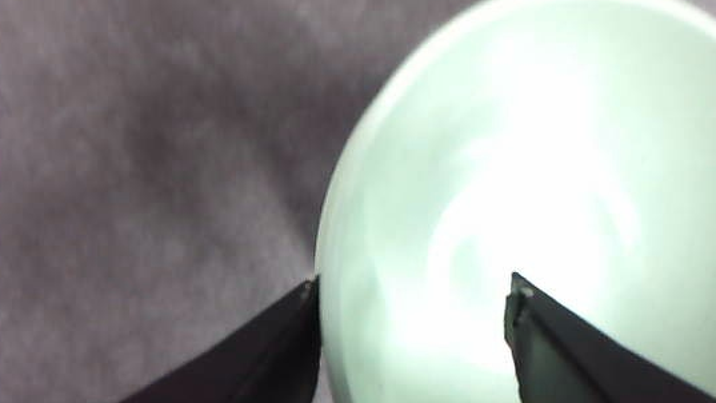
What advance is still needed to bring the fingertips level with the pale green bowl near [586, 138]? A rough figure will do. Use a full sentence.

To be level with the pale green bowl, the gripper must still advance 7 centimetres.

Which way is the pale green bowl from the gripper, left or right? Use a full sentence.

Measured against the claw, the pale green bowl lies right.

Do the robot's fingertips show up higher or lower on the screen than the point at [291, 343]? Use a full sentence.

The robot's fingertips are higher in the image.

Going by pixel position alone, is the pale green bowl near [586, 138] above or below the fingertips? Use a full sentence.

In the image, the pale green bowl near [586, 138] is above the fingertips.

